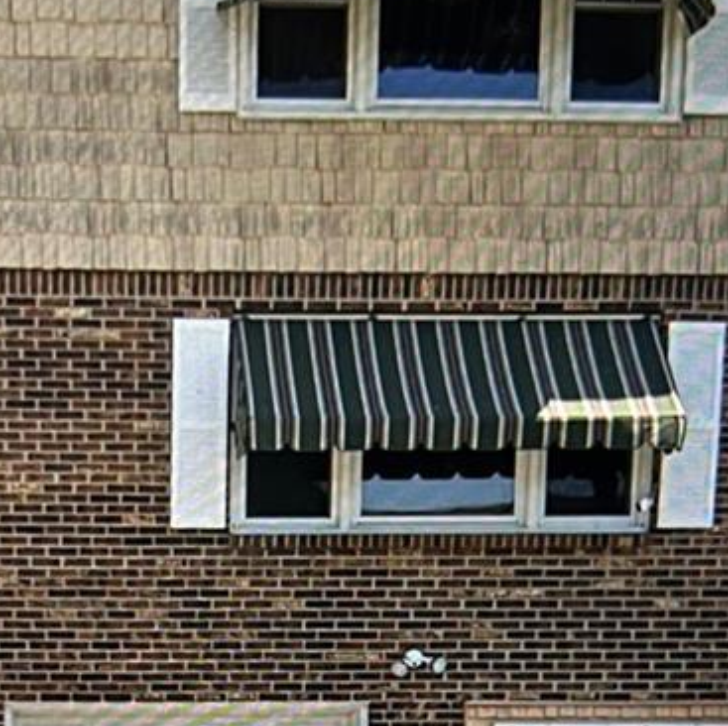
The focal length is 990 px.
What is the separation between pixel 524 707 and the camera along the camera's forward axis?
643 centimetres

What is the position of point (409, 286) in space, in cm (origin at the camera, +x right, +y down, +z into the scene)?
(27, -47, 643)

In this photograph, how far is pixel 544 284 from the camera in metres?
6.58

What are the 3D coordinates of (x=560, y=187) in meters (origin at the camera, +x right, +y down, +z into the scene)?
(1.20, -1.08, 6.59)

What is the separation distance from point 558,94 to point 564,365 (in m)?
1.70

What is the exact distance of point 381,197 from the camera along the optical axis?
21.0 ft

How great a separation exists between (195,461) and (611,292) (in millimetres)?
2859

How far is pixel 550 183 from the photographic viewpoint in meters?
6.59

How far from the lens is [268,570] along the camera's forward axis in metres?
6.21

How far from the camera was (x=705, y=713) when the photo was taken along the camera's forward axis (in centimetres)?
662

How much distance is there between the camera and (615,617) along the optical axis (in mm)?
6587

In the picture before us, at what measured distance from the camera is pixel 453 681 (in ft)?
20.9

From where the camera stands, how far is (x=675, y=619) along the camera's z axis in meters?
6.66

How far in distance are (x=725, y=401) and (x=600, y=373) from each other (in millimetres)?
945

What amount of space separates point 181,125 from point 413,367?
6.79ft

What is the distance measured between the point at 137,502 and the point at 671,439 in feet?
10.8

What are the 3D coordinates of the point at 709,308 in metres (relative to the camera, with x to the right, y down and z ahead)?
(2.17, -0.32, 6.77)

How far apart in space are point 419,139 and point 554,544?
2.71 metres
